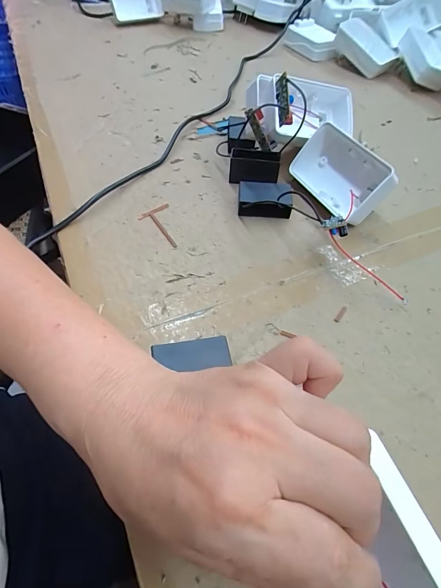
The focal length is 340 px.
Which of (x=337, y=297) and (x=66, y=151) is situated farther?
(x=66, y=151)

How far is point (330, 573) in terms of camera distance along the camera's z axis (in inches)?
4.03

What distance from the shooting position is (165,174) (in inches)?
13.74

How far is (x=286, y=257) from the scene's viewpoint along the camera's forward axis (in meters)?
0.29

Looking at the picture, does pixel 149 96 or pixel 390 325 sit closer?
pixel 390 325

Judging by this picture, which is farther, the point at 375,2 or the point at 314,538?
the point at 375,2

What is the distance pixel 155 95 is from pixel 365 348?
411 mm

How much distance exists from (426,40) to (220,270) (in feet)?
1.72

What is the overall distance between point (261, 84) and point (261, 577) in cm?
37.4

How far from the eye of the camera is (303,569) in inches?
3.95

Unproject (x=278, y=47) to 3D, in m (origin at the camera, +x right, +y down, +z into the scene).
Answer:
(0.095, -0.407, 0.559)

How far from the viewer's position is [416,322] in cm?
25.0

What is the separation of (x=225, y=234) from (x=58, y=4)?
2.472 ft

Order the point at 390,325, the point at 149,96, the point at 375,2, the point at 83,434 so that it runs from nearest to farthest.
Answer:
the point at 83,434
the point at 390,325
the point at 149,96
the point at 375,2

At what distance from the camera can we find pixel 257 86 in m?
0.33

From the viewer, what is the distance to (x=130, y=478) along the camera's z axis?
123 mm

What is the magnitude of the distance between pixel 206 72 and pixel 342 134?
29.7 centimetres

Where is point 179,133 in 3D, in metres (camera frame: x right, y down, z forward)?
(-0.047, -0.184, 0.388)

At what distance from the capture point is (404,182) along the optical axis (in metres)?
0.35

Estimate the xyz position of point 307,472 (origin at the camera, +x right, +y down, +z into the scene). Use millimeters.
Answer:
(29, 59, 113)

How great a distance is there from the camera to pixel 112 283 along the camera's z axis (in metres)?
0.26

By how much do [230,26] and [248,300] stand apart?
0.64 metres

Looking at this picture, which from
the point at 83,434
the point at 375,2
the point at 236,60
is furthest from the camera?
the point at 375,2
